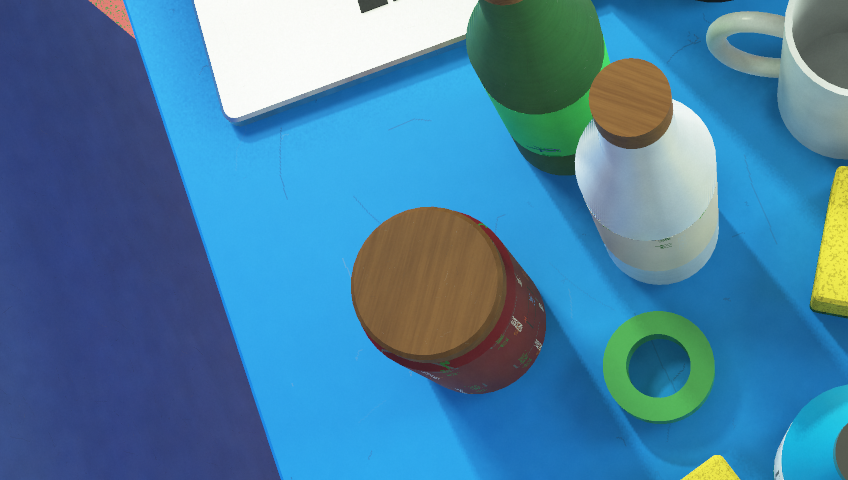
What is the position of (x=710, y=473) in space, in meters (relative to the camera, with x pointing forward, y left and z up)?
(0.675, -0.138, -0.112)

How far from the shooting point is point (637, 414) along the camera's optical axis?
2.289 ft

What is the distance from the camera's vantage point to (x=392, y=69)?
0.78 metres

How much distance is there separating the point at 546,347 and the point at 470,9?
189mm

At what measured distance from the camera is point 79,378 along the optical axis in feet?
3.07

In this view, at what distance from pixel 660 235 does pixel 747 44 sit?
0.598ft

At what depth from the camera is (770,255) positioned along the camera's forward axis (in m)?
0.72

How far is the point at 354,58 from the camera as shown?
2.545 ft

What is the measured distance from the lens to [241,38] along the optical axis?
0.79 meters

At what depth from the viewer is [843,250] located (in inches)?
26.50

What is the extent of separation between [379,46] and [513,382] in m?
0.20

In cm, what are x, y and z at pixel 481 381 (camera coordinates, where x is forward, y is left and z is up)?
(68.4, -2.8, -6.9)

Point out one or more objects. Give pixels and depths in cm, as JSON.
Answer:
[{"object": "bottle", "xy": [648, 175], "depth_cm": 56.0}]

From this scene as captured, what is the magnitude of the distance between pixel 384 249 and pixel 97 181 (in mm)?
562

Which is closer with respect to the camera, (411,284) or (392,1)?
(411,284)

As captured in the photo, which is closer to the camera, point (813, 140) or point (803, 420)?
point (803, 420)

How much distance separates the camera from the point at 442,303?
0.61 meters

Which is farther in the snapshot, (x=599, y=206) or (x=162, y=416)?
(x=162, y=416)
